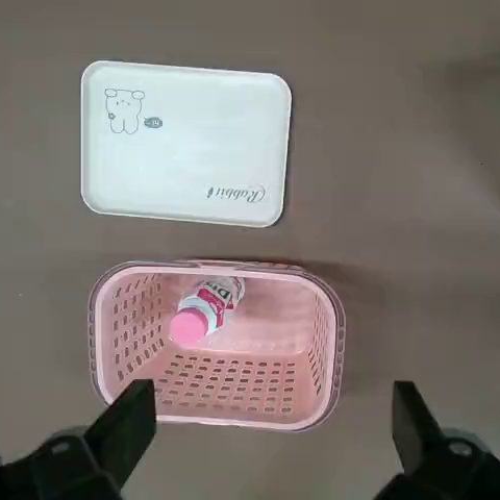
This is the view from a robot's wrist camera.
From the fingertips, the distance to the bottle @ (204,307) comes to 13 inches.
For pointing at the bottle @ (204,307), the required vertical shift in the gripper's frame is down.
